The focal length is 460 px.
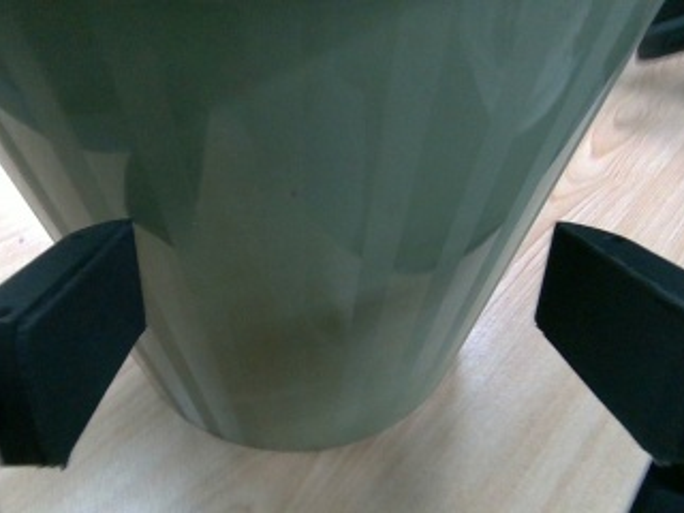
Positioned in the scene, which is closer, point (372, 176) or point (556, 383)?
point (372, 176)

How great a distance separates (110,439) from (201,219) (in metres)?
0.14

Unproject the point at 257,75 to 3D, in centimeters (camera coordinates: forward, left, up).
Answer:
(6.3, 1.2, 2.5)

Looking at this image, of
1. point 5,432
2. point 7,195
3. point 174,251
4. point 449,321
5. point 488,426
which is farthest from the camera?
point 7,195

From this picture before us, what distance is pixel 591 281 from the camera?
8.6cm

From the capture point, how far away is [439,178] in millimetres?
83

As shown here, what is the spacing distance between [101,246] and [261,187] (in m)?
0.03

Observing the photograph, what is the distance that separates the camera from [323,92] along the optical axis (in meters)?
0.07

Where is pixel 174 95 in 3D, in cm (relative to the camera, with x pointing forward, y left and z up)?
(7.1, 2.6, 2.5)

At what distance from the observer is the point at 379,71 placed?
0.06 metres

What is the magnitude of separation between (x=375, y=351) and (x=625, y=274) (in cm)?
7.2

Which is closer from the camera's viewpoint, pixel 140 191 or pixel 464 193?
pixel 140 191

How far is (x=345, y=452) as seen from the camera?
0.18 meters

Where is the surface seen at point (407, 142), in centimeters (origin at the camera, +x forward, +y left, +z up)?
(7.2, -1.0, 1.8)

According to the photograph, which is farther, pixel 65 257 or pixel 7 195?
pixel 7 195

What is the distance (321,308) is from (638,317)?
6.4 centimetres

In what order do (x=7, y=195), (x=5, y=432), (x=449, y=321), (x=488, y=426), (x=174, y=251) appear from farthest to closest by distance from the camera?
(x=7, y=195)
(x=488, y=426)
(x=449, y=321)
(x=174, y=251)
(x=5, y=432)

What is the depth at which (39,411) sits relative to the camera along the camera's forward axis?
0.06 meters

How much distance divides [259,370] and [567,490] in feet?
0.42

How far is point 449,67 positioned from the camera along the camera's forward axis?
0.212 ft

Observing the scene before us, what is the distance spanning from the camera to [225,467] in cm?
17.6

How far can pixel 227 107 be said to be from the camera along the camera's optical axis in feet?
0.24
